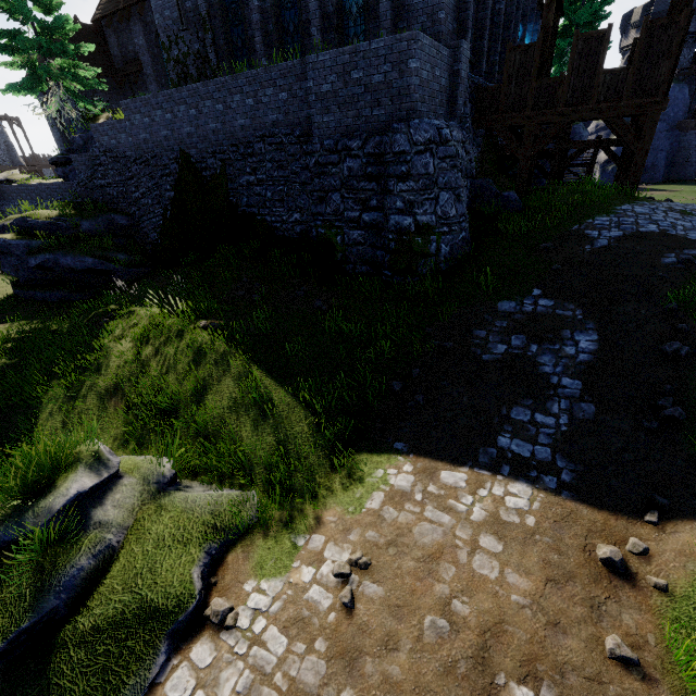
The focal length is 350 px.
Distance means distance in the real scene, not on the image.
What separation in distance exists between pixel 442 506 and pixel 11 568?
18.8 ft

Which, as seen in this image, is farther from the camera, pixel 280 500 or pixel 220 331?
pixel 220 331

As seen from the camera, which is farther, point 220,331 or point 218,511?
point 220,331

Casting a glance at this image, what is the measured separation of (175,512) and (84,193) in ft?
68.5

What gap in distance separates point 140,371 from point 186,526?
209 inches

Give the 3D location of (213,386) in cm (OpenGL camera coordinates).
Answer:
(-317, -91, -822)

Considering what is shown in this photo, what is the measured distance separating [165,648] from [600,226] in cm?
1319

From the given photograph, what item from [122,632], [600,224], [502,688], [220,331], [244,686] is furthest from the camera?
[600,224]

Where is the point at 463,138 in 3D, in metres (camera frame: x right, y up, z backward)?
(3.95, 7.13, -11.86)

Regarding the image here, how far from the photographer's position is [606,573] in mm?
4395

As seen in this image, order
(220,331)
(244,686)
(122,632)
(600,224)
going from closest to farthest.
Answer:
(244,686), (122,632), (220,331), (600,224)

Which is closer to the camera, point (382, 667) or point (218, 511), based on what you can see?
point (382, 667)

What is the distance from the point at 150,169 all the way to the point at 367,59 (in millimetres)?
11471

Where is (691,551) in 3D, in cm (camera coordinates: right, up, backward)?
(430, -256, -436)

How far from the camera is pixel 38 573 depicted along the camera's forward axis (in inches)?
173

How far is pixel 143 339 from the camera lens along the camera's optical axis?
10.4 m

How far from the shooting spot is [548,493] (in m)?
5.33

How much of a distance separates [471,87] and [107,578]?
1865cm

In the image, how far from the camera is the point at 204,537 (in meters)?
5.38

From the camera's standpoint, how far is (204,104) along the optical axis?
514 inches

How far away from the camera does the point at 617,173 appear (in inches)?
730

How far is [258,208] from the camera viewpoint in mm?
13438

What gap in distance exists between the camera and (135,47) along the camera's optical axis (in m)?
22.7
